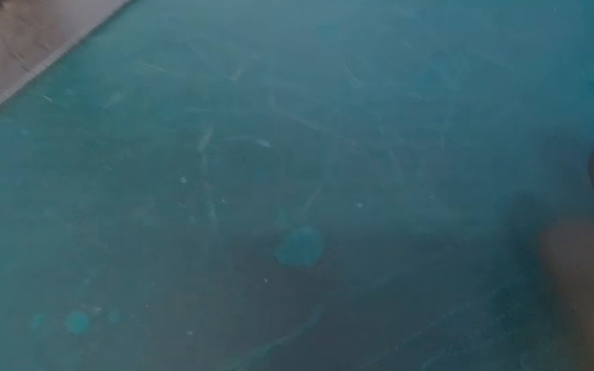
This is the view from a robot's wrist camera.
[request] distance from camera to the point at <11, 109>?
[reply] 22 cm, roughly.
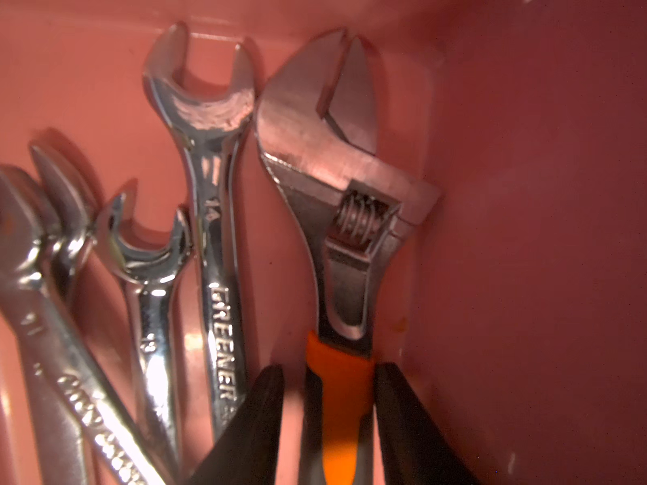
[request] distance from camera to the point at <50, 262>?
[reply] 7 cm, roughly.
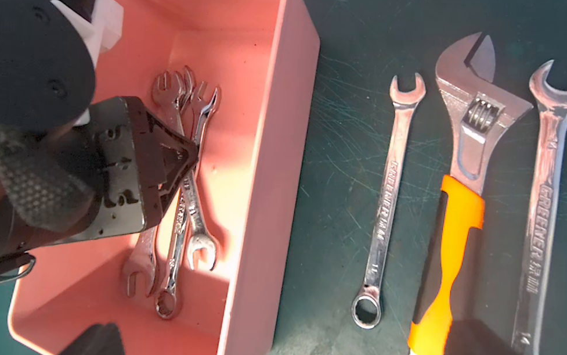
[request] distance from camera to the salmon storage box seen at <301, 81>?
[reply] 26 cm, roughly.
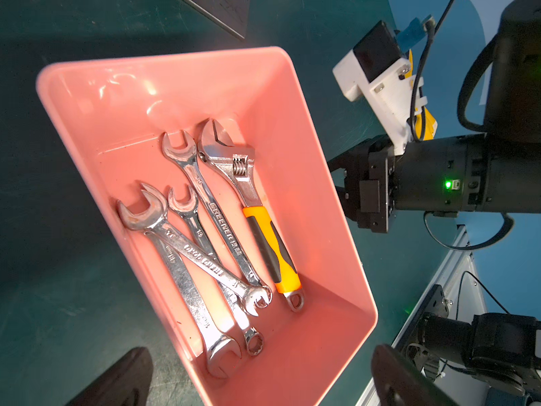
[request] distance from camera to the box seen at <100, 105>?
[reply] 13 cm, roughly.
